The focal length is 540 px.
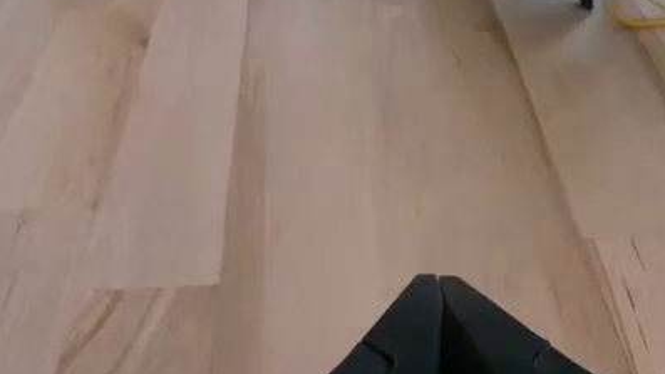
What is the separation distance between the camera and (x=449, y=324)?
81 millimetres

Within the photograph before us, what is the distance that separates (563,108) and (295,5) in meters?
0.15

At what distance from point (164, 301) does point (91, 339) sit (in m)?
0.03

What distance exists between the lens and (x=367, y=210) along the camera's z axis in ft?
0.70

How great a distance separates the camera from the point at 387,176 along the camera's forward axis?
22.5 centimetres

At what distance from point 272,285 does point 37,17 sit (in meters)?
0.20

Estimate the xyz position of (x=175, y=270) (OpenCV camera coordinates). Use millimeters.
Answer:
(-55, 30, 198)

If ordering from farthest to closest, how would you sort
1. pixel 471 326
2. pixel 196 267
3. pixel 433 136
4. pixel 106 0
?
pixel 106 0 > pixel 433 136 > pixel 196 267 > pixel 471 326

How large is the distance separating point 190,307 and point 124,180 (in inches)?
2.58

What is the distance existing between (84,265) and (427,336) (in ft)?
0.52

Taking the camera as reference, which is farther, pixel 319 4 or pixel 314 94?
pixel 319 4

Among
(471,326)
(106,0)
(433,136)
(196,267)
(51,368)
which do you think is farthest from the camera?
(106,0)

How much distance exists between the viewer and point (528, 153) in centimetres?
23.4

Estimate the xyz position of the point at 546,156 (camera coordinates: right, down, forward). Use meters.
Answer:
(0.096, -0.014, 0.234)

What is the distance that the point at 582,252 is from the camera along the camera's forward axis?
7.92 inches

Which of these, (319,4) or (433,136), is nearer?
(433,136)

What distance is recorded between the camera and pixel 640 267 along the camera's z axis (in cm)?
19.6

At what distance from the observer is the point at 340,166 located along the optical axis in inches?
9.00

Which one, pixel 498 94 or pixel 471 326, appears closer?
pixel 471 326

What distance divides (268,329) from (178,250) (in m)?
0.05

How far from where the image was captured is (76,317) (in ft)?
0.61

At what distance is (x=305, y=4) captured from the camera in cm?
30.5

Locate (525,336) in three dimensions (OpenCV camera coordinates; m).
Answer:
(0.027, 0.021, 0.073)
